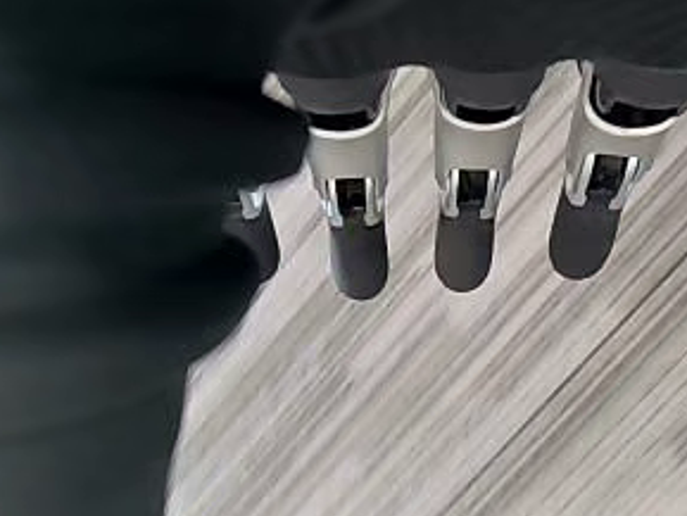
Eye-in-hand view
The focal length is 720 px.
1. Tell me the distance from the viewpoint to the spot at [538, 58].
8.8 centimetres.
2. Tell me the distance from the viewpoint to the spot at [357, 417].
64.6 centimetres.
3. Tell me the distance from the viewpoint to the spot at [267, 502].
67.5 centimetres.
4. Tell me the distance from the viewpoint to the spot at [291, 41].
7.2 centimetres.
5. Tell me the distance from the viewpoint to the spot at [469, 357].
60.9 centimetres.
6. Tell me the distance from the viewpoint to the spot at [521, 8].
7.7 centimetres.
